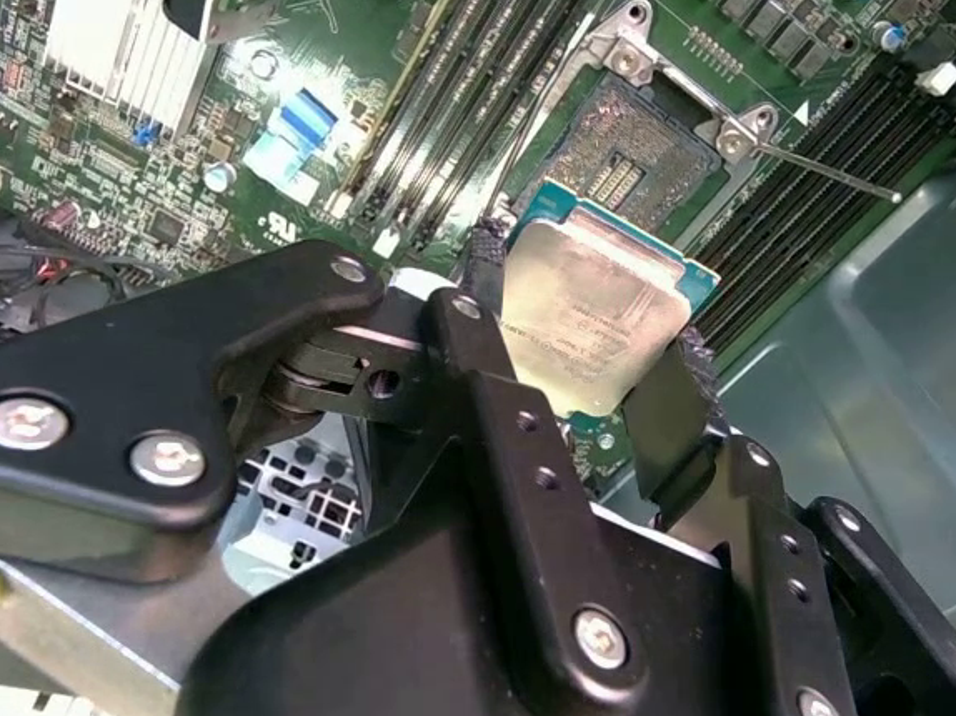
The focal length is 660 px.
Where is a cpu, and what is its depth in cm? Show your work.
Position in the image: (588, 312)
Opposite edges: (503, 261), (658, 356)
Size in the image = √((658 − 503)² + (356 − 261)²) = 182 px
Actual size ≈ 4.2 cm
Depth = focal length × actual size ÷ size in the image = 660 × 4.2 ÷ 182 = 15.2 cm
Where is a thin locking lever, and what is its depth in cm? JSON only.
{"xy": [830, 170], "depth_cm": 23.1}
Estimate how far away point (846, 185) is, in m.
0.234
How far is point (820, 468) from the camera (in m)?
0.214
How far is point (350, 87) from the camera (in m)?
0.223
